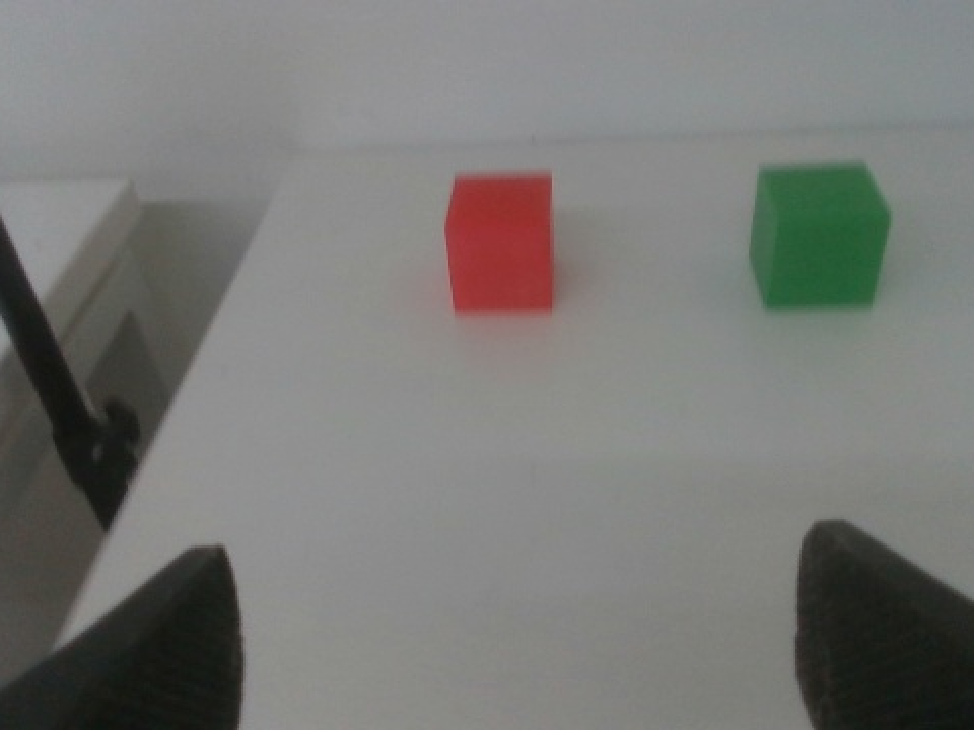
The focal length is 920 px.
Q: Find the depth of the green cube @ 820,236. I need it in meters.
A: Around 0.419 meters.
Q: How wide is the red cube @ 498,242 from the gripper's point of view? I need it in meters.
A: Around 0.050 meters.
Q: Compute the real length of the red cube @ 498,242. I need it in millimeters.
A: Around 72 millimeters.
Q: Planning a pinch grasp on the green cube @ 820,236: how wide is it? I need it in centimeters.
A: Around 6.2 centimeters.
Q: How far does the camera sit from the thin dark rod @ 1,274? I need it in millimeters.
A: Around 420 millimeters.
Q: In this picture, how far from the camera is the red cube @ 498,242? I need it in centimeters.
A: Around 42.8 centimeters.
